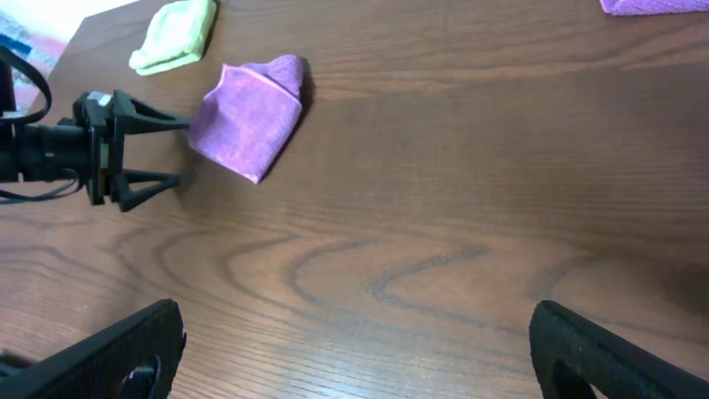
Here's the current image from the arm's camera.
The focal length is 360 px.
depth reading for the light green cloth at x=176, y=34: 61.7 cm
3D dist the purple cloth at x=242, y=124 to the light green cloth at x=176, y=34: 30.6 cm
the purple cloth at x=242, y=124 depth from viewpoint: 44.6 cm
